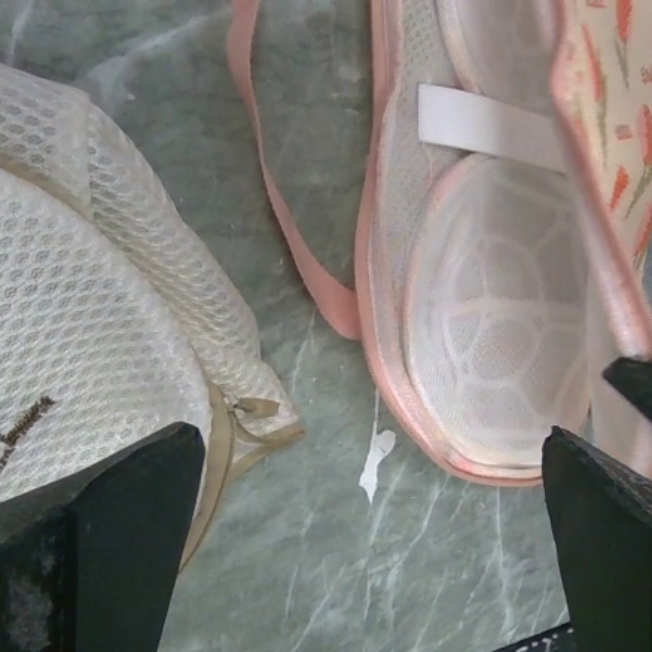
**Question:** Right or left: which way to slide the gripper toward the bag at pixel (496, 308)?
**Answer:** right

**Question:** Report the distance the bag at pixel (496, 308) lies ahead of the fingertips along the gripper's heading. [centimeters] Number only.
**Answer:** 13.5

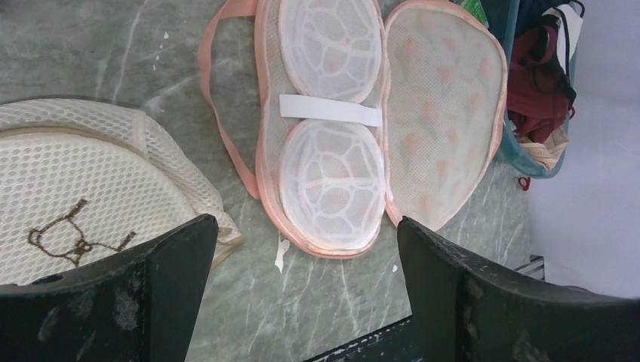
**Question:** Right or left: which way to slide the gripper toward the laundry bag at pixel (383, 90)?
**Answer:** right

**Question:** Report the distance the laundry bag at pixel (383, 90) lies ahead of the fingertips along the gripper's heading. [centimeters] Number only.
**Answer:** 25.2

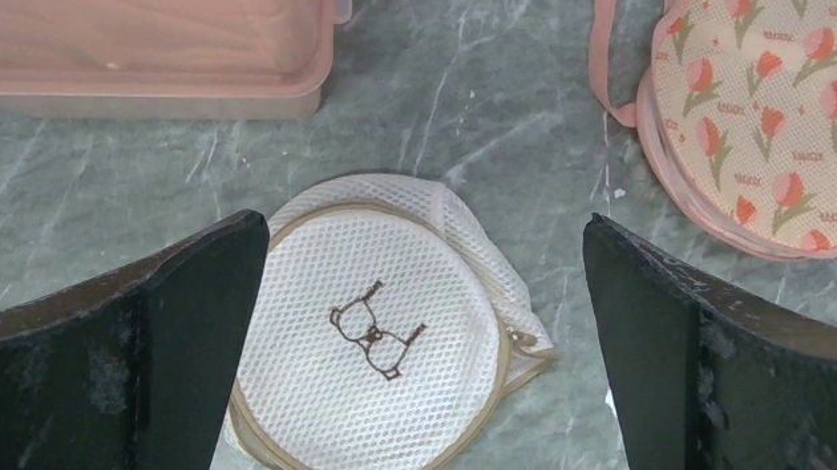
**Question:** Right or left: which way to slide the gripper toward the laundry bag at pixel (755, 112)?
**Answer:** right

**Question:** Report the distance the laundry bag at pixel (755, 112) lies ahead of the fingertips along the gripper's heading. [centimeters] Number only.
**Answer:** 20.8

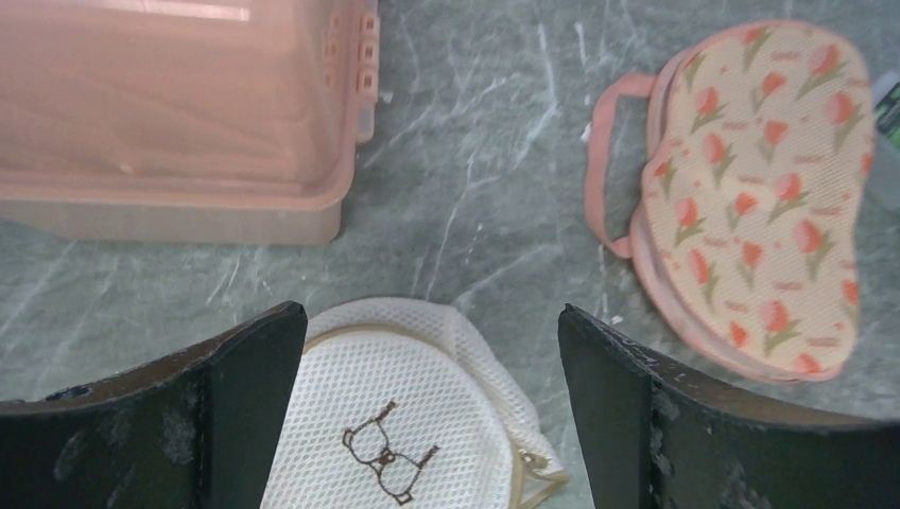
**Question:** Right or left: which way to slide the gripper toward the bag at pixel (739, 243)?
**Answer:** right

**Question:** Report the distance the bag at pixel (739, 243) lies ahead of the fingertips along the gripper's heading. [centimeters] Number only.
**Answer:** 16.1

